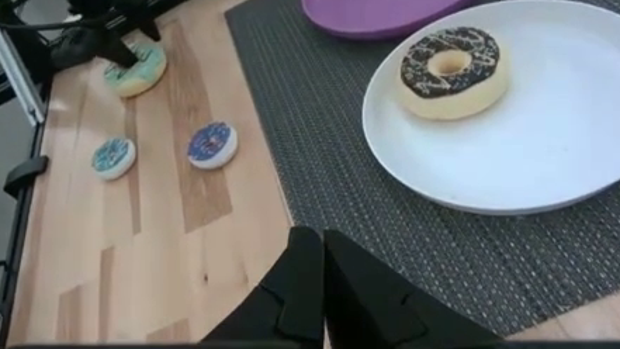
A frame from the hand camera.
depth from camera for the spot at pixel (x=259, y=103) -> I'd say 0.448 metres.
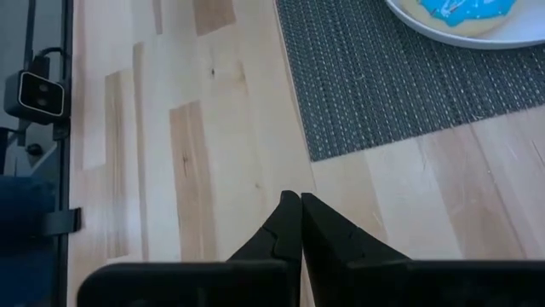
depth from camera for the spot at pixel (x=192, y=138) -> I'd say 0.274 metres.
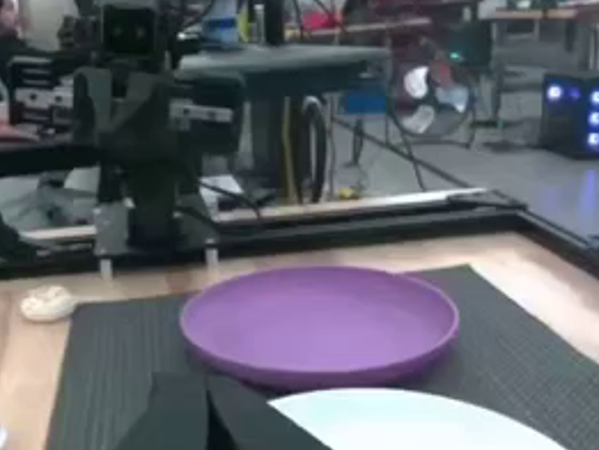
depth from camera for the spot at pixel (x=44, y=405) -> I'd say 0.475 metres.
